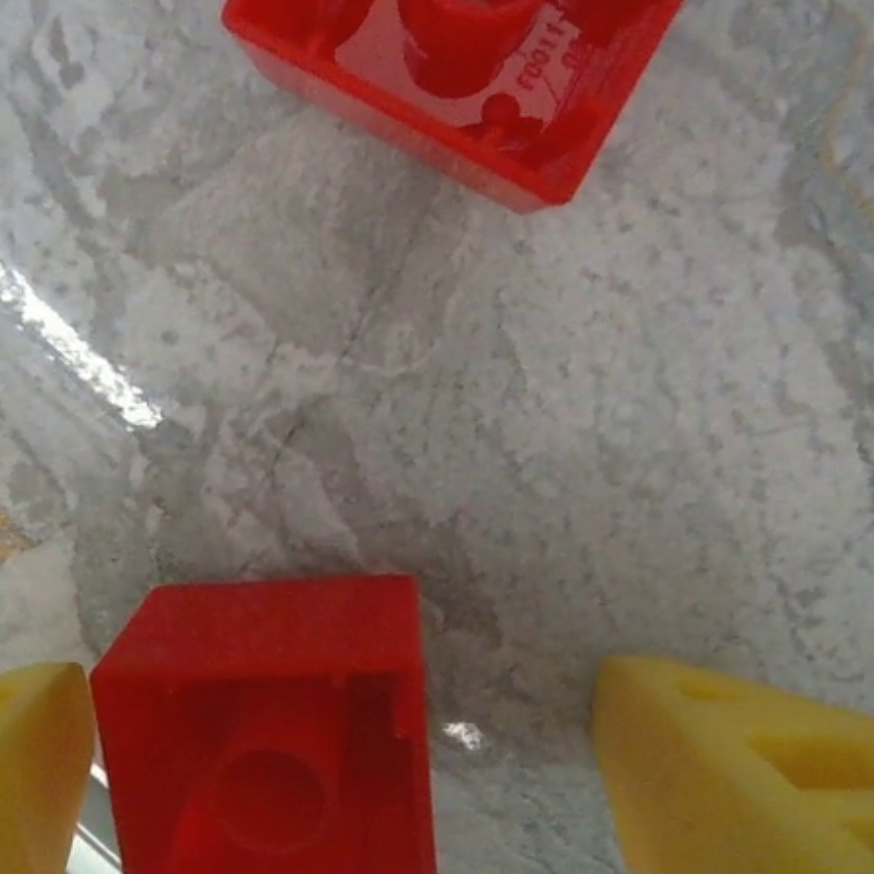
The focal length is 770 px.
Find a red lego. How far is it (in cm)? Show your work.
Location: (263, 716)
Edges: (103, 739), (424, 723)
Apparent size = sqrt((424 - 103)^2 + (739 - 723)^2) = 321 px
Real size ≈ 3.2 cm
Depth = focal length * real size / apparent size = 770 * 3.2 / 321 = 7.7 cm
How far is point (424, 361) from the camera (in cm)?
8.8
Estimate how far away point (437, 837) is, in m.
0.100
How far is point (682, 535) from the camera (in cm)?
9.0
